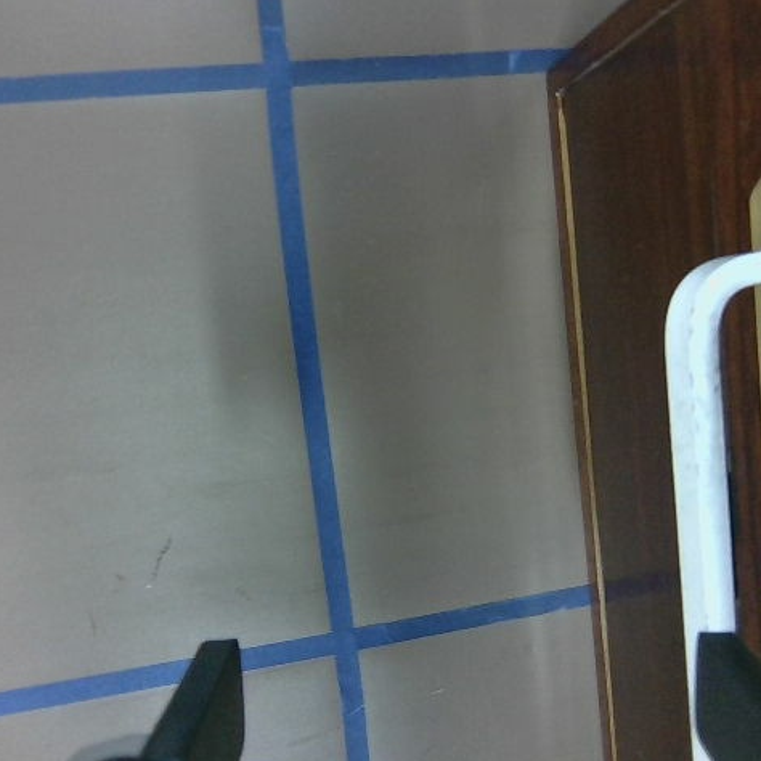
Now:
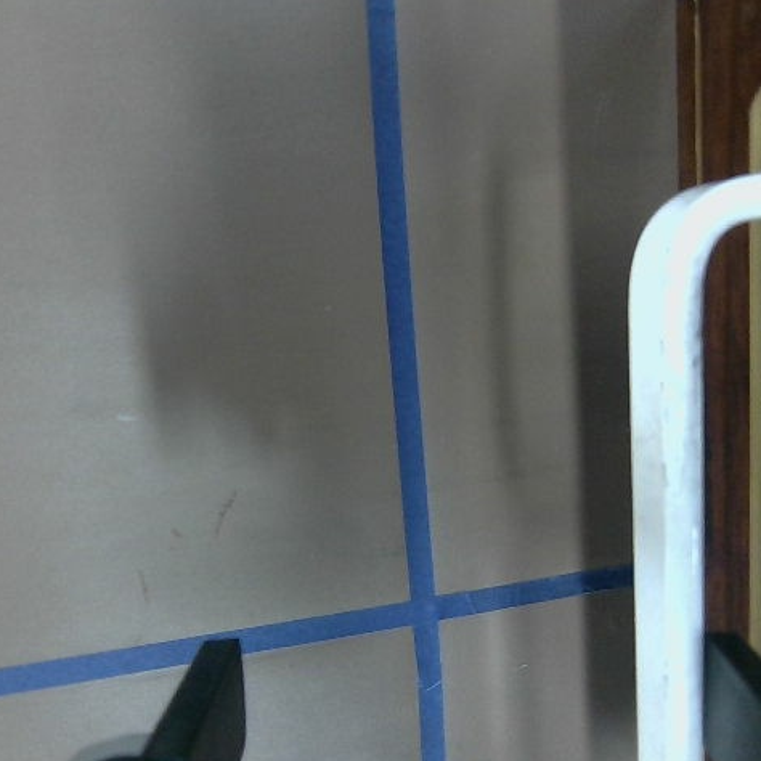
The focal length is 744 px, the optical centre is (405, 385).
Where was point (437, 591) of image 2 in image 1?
[356, 623]
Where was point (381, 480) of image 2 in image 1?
[300, 526]
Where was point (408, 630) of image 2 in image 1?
[331, 659]
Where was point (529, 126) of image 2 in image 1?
[416, 215]
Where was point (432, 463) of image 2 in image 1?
[346, 509]
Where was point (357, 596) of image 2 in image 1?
[283, 629]
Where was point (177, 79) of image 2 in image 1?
[110, 196]
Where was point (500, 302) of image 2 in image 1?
[399, 367]
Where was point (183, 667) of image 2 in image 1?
[130, 694]
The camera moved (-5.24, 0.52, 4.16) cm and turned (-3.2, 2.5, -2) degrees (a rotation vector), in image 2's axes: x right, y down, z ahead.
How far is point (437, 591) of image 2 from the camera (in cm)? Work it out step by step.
Match in image 1: (356, 623)
Lens distortion: small
Without the rotation = (356, 623) rotated by (3.2, -2.5, 2) degrees = (317, 576)
Shift in x = 317 − 437 = -120 px
Pixels from centre = 317 − 405 = -88 px
Depth = (focal length × move right − pixels from centre × move ahead) ÷ shift = (744 × (-5.24) − (-88) × 4.16) ÷ (-120) = (-3898.56 − (-366.08)) ÷ (-120) = -3532.48 ÷ (-120) = 29.4 cm
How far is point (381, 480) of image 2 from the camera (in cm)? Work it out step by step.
Match in image 1: (300, 526)
Lens distortion: small
Without the rotation = (300, 526) rotated by (3.2, -2.5, 2) degrees = (264, 480)
Shift in x = 264 − 381 = -117 px
Pixels from centre = 264 − 405 = -141 px
Depth = (focal length × move right − pixels from centre × move ahead) ÷ shift = (744 × (-5.24) − (-141) × 4.16) ÷ (-117) = (-3898.56 − (-586.56)) ÷ (-117) = -3312 ÷ (-117) = 28.3 cm
